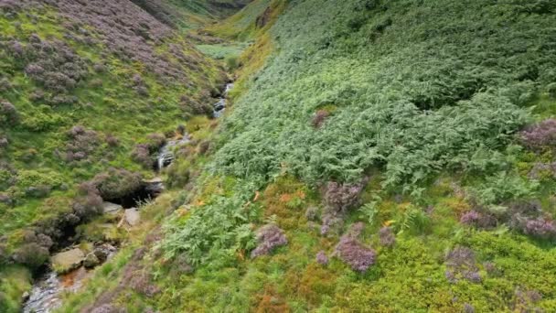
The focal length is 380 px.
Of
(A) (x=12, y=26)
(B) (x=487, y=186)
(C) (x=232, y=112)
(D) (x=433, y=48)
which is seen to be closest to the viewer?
(B) (x=487, y=186)

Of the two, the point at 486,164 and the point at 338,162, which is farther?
the point at 338,162

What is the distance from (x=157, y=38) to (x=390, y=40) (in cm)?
4270

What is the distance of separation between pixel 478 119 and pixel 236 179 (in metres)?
11.5

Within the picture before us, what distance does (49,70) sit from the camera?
36719mm

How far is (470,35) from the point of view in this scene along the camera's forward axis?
23578mm

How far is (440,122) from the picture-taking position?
16.8m

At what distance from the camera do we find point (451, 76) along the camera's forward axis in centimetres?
2023

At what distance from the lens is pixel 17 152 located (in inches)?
1107

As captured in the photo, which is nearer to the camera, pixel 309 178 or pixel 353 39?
pixel 309 178

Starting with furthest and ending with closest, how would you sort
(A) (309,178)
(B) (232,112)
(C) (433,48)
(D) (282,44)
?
(D) (282,44) → (B) (232,112) → (C) (433,48) → (A) (309,178)

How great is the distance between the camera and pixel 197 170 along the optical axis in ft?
85.9

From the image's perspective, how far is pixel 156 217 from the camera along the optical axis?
22.8 m

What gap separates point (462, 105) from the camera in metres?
17.4

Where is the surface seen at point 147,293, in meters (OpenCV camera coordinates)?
(-5.10, 5.35, 14.91)

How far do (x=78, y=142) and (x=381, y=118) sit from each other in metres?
25.6

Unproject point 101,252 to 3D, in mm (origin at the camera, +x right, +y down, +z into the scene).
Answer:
(-10449, 5672, 22641)

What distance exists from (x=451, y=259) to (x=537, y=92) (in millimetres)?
9847

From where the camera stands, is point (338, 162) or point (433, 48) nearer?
point (338, 162)

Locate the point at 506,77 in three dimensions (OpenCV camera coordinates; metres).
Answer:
(10.98, -3.81, 18.36)

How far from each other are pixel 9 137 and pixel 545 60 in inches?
1371

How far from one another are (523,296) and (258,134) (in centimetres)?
1550

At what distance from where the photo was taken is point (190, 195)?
2197 cm
